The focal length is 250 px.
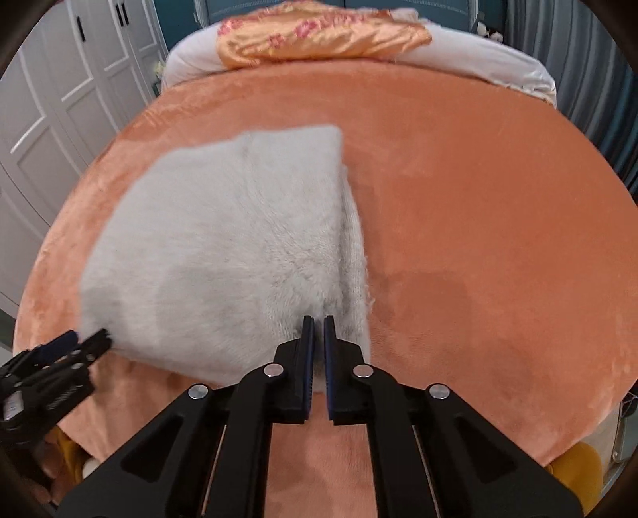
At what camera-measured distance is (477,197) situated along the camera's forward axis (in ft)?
0.96

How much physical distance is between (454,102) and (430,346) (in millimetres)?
592

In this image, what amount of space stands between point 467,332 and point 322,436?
0.554 ft

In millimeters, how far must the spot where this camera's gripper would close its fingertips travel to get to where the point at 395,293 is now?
130

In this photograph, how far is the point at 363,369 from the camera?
0.251ft

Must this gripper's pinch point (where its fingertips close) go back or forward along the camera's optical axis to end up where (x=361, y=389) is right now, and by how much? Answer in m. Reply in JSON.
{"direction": "back", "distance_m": 0.058}

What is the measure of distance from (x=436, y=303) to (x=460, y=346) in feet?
0.17

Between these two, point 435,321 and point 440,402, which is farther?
point 435,321

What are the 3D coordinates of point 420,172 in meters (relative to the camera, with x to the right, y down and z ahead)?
(0.149, -0.127, 0.322)

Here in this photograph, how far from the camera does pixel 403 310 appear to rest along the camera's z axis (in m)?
0.23

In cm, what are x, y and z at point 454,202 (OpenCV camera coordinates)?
(18.3, -7.7, 28.9)

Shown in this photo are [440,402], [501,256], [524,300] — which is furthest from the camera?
[501,256]

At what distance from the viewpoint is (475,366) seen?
18.6 cm

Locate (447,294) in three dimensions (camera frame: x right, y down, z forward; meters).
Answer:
(0.132, 0.036, 0.227)

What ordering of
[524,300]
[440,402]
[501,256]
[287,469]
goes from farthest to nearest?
[501,256]
[524,300]
[287,469]
[440,402]

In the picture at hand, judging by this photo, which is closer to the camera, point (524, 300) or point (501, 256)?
point (524, 300)

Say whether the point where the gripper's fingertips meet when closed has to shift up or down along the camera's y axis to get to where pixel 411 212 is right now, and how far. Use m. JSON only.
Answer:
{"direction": "up", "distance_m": 0.095}

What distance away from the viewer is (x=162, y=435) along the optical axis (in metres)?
0.05

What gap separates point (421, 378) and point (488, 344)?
3.21 inches

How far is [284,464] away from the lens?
0.16 m

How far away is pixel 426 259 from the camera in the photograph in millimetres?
250

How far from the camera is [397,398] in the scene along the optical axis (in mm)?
62

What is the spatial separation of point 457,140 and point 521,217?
0.636ft

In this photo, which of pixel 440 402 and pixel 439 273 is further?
pixel 439 273

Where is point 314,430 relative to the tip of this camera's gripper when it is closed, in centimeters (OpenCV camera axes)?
(-0.5, 11.1, 4.7)

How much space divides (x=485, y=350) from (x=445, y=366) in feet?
0.16

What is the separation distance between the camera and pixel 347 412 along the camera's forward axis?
6.4 centimetres
